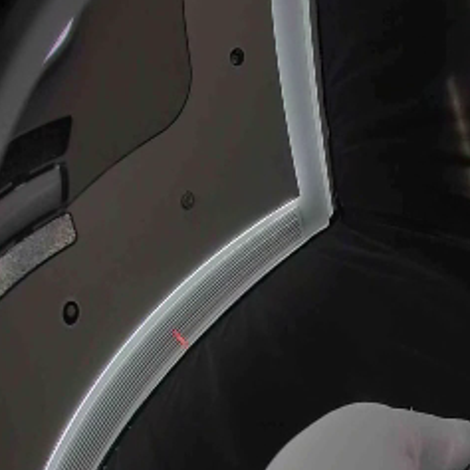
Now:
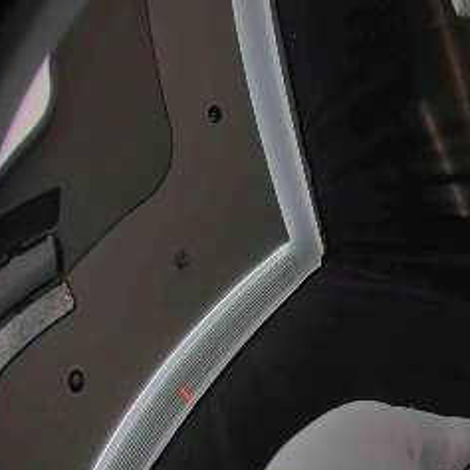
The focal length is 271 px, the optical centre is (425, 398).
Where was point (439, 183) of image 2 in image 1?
[457, 164]
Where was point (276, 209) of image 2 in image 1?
[289, 162]
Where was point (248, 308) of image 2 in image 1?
[251, 259]
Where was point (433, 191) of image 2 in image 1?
[450, 171]
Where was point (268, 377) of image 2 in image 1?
[265, 332]
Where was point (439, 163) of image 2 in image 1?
[459, 144]
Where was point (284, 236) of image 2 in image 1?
[294, 191]
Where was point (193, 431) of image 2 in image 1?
[184, 377]
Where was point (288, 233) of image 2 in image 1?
[299, 188]
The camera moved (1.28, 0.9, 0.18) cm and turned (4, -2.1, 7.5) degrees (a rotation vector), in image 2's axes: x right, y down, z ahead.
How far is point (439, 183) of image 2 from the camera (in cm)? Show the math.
In image 1: (457, 164)
Lens distortion: too large to triangulate
Depth by eye ~ 96.0 cm
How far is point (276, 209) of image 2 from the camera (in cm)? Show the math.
In image 1: (289, 162)
Lens distortion: too large to triangulate
Depth by eye ~ 111.4 cm
